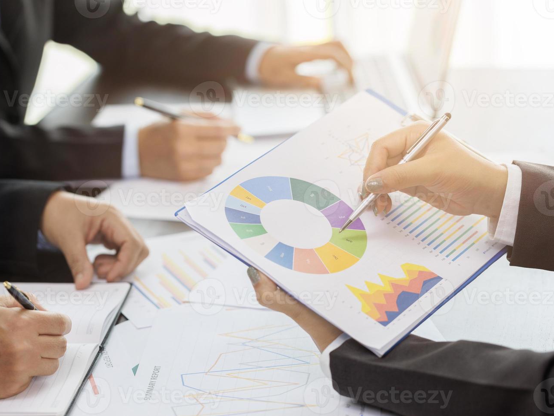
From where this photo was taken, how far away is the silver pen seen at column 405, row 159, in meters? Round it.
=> 0.67
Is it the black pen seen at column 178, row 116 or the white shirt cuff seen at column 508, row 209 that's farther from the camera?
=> black pen
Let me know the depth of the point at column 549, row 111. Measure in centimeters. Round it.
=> 101
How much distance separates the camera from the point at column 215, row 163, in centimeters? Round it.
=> 90
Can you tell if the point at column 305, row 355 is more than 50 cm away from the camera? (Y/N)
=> Y
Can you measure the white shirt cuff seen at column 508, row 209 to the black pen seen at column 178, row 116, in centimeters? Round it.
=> 42
